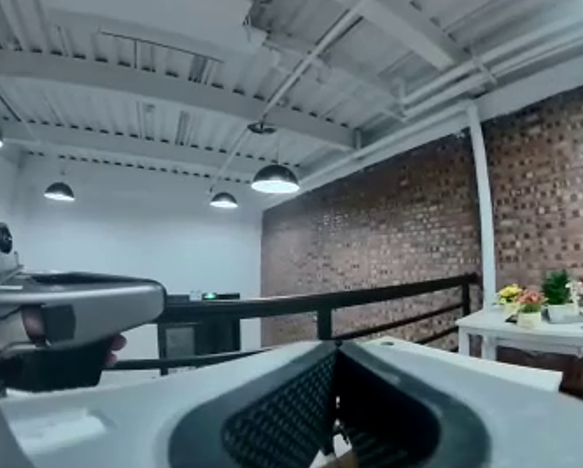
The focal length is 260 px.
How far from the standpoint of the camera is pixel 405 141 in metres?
2.747

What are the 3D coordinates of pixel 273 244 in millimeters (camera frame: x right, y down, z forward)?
(-410, 246, 6162)

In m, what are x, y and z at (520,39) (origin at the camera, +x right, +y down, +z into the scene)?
(1.502, -1.318, 1.076)

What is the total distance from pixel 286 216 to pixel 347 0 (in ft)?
14.812

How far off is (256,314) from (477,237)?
199.5cm

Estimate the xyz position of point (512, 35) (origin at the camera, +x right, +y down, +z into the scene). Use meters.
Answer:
(1.811, -1.686, 1.377)

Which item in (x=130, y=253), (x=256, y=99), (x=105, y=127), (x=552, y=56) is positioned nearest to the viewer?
(x=552, y=56)

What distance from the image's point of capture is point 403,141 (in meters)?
2.775

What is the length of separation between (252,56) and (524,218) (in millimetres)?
2778

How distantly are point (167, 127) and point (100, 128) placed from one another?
1.174 m

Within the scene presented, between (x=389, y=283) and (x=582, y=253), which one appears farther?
(x=389, y=283)

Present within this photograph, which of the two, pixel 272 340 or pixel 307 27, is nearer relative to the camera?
pixel 307 27

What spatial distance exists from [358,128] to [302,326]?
3.541 m

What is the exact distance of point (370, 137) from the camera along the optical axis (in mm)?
3430

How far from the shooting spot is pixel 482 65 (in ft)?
4.650

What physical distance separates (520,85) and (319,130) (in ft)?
7.655

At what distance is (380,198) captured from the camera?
3.118m

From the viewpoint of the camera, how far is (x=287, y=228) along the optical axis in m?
5.522

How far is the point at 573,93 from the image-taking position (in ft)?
3.677

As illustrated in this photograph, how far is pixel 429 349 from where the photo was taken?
3.259 feet

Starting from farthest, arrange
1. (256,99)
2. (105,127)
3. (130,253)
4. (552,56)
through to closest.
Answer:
1. (130,253)
2. (105,127)
3. (256,99)
4. (552,56)

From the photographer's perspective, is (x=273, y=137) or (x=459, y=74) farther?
(x=273, y=137)

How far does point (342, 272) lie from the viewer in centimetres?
375.8
